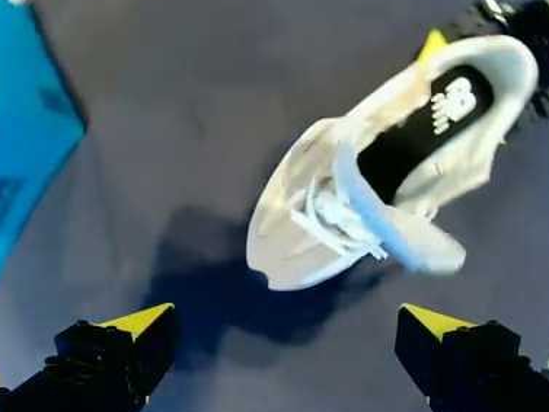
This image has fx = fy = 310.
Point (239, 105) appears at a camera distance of 11.2 inches.
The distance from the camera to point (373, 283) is 11.4 inches.
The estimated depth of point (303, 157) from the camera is 9.5 inches.
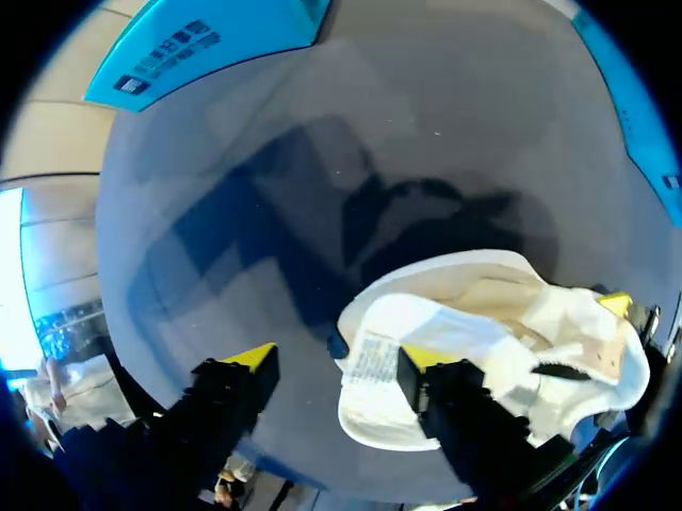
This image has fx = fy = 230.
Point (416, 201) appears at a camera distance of 5.9 inches.
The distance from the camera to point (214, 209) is 7.5 inches.
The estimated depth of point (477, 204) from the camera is 5.5 inches.
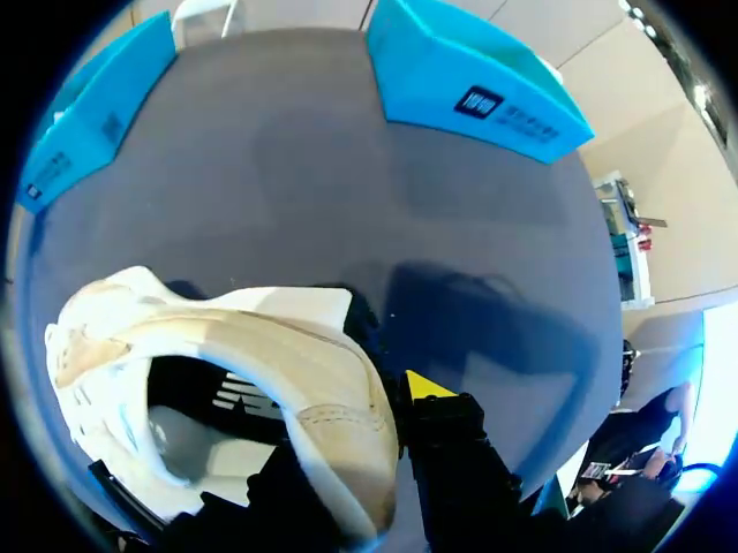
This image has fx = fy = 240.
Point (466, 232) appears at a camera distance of 10.8 inches.
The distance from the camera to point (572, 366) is 12.7 inches.
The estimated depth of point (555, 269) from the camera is 12.9 inches.
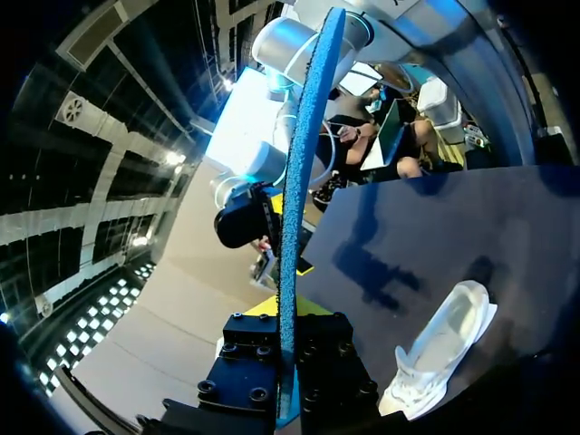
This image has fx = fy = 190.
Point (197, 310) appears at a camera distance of 84.0 inches.
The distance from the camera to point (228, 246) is 12.1 inches.
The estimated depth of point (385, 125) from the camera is 31.5 inches.
